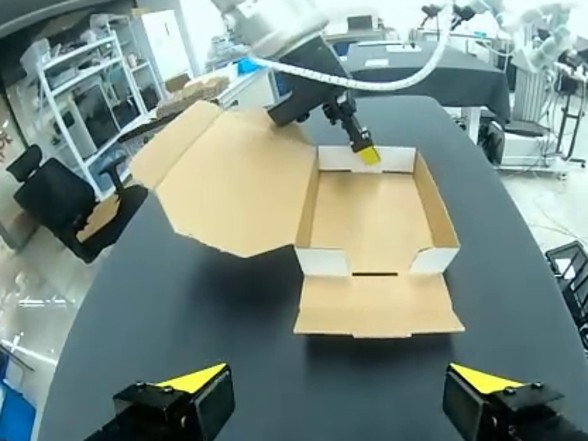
Can you tell me whether the spot at pixel column 167, row 59 or the box at column 374, row 223 is closer to the camera?
box at column 374, row 223

Compared with the spot at pixel column 89, row 326, is the spot at pixel column 437, row 323 farther from the camera?
no

Give an estimate of the distance between the box at column 374, row 223 and the spot at pixel column 167, row 59. In m, please. Leave out the unit.
4.075

Quick sanity check: the spot at pixel column 253, row 103 more than 2.3 metres out from the camera?
yes

Estimate the true distance between the spot at pixel column 244, row 375 and the spot at pixel column 240, row 369. In m, please. Leave out the unit.
0.008

